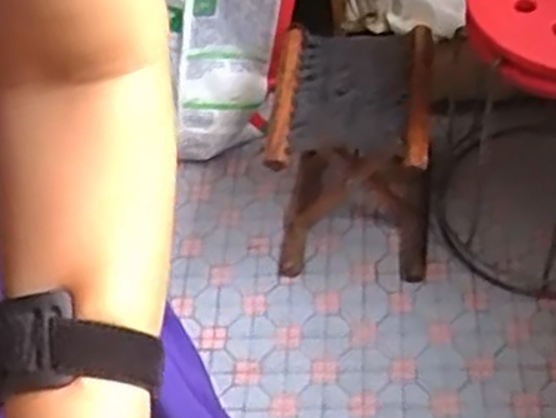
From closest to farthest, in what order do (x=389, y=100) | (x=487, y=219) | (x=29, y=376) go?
(x=29, y=376) → (x=389, y=100) → (x=487, y=219)

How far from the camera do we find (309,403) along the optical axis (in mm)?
1295

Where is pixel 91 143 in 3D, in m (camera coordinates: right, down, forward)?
(-0.072, -0.026, 0.339)

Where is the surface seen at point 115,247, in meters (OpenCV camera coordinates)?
(-0.062, 0.014, 0.338)

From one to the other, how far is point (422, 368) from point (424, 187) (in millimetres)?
304

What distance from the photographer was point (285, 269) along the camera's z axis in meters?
1.424

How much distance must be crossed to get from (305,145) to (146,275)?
0.912 metres

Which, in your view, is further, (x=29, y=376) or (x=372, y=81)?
(x=372, y=81)

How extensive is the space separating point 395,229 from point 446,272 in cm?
11.1

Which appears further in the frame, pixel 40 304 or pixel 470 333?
pixel 470 333

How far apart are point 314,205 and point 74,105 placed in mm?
1044

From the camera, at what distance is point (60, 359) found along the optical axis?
12.84 inches

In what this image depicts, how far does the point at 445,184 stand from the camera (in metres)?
1.376

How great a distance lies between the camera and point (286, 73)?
1.286 meters

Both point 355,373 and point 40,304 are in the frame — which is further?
point 355,373

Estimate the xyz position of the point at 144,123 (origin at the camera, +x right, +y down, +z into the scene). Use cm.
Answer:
(-5.3, -3.5, 34.8)

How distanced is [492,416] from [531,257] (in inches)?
11.69

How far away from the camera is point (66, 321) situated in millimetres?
330

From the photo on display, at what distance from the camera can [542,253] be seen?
1.370 m

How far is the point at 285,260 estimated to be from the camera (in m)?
1.426

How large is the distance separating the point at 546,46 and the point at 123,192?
0.808 m

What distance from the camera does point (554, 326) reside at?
1301 millimetres

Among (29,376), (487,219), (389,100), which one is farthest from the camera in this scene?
(487,219)
